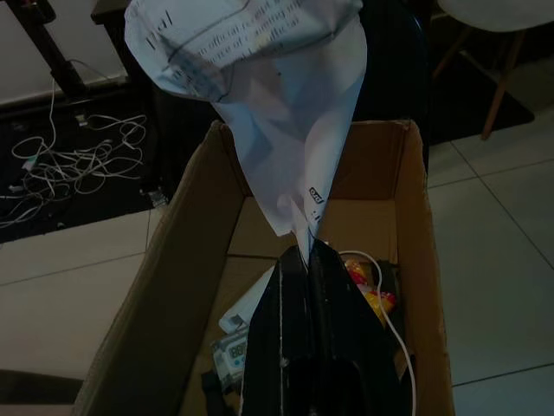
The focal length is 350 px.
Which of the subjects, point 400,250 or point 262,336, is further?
point 400,250

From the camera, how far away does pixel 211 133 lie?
536 mm

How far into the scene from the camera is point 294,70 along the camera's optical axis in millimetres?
83

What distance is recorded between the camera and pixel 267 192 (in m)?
0.11

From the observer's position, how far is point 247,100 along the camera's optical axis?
9.0 cm

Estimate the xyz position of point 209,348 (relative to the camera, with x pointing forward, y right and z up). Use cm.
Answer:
(49.7, -10.2, -20.4)

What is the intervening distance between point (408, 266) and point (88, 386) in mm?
377

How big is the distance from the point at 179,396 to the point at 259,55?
1.604 ft

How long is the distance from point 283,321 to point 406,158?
1.615 feet

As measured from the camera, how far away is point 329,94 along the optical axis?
0.286 ft

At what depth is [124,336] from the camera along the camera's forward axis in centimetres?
34.4

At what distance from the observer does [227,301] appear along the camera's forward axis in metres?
0.54

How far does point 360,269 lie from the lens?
1.646 ft

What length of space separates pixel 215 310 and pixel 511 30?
39.31 inches

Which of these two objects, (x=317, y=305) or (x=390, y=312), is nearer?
(x=317, y=305)

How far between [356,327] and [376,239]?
0.51m

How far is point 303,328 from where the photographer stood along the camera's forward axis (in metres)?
0.07

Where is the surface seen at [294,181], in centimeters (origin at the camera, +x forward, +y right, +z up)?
(10.3, 0.4, 0.7)

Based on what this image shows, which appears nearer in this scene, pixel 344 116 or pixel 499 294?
pixel 344 116

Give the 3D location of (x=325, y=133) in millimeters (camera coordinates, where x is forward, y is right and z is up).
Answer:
(91, 11, 18)

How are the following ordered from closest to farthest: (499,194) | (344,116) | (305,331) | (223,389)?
(305,331) → (344,116) → (223,389) → (499,194)

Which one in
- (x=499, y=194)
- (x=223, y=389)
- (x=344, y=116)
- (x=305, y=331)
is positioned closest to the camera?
(x=305, y=331)

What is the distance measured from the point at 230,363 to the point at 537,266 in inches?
33.09
